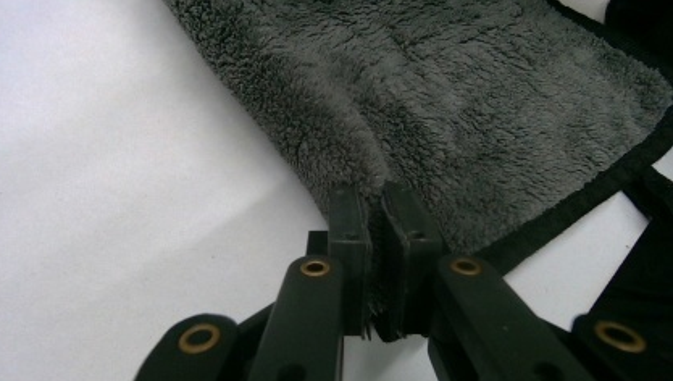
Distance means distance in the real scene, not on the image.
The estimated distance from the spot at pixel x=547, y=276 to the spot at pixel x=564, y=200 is 2.9 cm.
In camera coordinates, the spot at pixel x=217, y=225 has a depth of 11.9 cm.
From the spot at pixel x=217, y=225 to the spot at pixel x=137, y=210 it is 2.6 cm.
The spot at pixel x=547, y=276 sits 13.0 cm from the camera.
